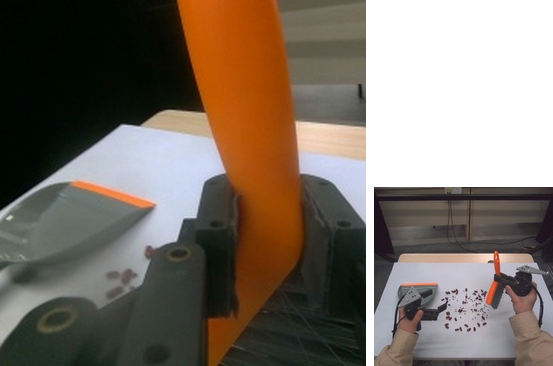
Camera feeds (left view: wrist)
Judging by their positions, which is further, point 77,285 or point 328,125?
point 328,125

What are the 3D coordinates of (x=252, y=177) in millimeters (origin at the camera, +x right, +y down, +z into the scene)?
(19, -1, 87)

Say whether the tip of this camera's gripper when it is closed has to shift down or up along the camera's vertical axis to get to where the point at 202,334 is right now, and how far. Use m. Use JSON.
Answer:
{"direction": "down", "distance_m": 0.017}

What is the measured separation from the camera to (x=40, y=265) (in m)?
0.404

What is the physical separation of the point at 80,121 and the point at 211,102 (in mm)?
1138

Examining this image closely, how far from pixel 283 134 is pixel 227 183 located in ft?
0.072

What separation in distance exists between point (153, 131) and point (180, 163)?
0.465 feet

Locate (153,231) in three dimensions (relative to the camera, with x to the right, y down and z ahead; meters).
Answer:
(-0.032, 0.054, 0.383)

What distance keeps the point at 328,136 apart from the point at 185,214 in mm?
230

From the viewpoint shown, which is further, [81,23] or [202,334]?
[81,23]

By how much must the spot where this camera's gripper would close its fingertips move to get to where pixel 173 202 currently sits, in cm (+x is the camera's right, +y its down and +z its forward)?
(-3.7, 1.7, 30.3)

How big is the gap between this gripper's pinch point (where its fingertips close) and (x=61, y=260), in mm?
322

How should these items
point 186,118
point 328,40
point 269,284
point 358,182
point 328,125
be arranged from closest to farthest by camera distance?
1. point 269,284
2. point 358,182
3. point 328,125
4. point 186,118
5. point 328,40

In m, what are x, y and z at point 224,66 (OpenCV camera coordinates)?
(0.010, -0.028, 0.079)

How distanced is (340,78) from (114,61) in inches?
36.47

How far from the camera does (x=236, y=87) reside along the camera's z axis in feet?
0.263

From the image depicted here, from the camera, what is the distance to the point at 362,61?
48.75 inches

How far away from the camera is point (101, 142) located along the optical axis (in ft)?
2.078

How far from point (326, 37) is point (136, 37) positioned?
76.2 cm

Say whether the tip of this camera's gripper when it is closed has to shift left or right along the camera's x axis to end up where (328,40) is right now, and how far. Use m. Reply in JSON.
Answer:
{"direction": "right", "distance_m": 0.571}

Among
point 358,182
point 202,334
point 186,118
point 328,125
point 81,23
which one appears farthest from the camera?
point 81,23

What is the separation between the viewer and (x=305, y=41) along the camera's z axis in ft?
4.442

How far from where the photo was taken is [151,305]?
56 millimetres

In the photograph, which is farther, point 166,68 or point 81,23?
point 166,68

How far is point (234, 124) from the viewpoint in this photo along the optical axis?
84 millimetres

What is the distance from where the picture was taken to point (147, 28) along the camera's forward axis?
128.8 cm

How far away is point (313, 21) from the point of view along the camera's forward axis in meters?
1.283
